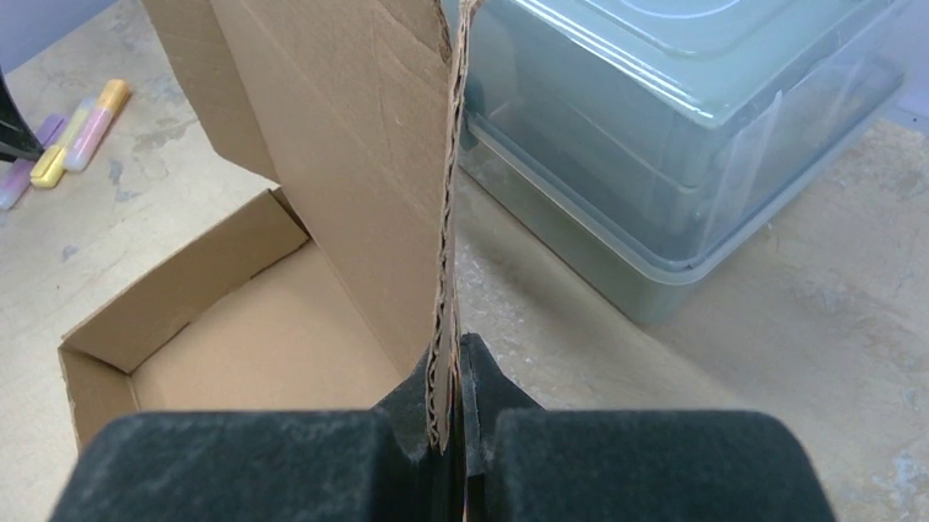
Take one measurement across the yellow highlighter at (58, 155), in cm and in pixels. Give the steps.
Real size ≈ 11.6 cm
Opposite edges: (37, 188), (95, 100)
Size in the image = sqrt((95 - 37)^2 + (188 - 100)^2) = 105 px
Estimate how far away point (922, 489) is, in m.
0.302
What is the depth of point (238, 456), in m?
0.032
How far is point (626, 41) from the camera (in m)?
0.225
